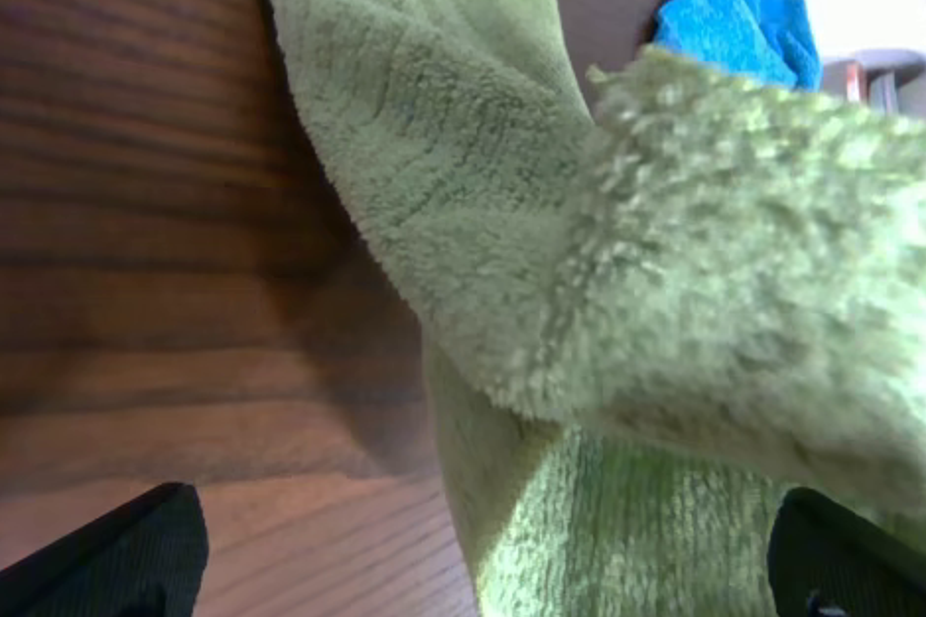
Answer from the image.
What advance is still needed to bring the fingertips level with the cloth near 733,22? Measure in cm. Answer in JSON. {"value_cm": 36.9}
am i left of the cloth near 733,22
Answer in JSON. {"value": true}
